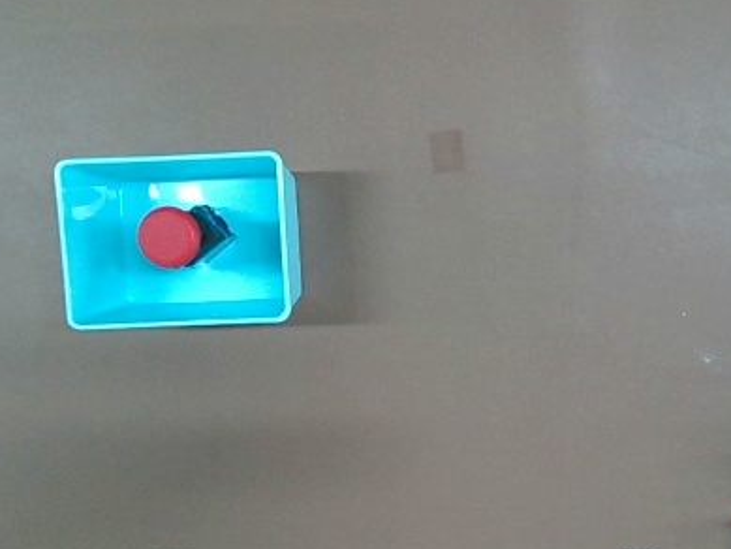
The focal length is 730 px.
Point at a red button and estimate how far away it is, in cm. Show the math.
Position in the image: (170, 232)
Edge pixels: (138, 237), (202, 237)
Apparent size = 202 − 138 = 64 px
Real size ≈ 3.9 cm
Distance from the camera = focal length × real size ÷ apparent size = 730 × 3.9 ÷ 64 = 44.5 cm
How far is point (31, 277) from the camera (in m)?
0.53
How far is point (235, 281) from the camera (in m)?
0.53
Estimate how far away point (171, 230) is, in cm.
44.2
